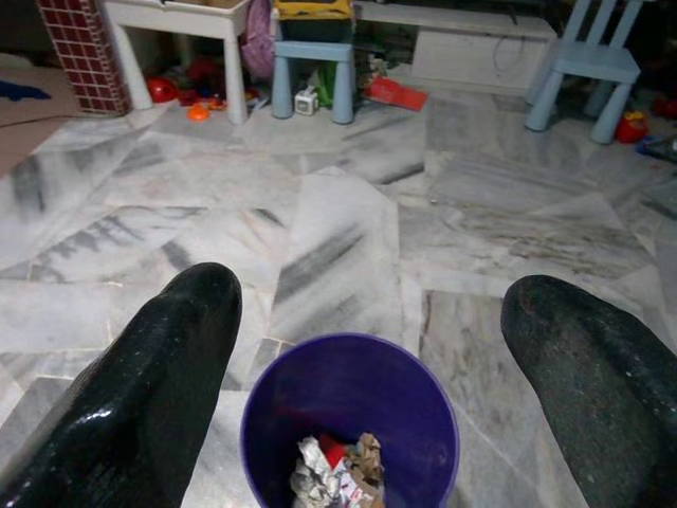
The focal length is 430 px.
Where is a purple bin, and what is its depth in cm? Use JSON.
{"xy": [398, 391], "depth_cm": 69.5}
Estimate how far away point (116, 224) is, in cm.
121.2
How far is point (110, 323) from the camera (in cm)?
98.5
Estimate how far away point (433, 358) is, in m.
0.985
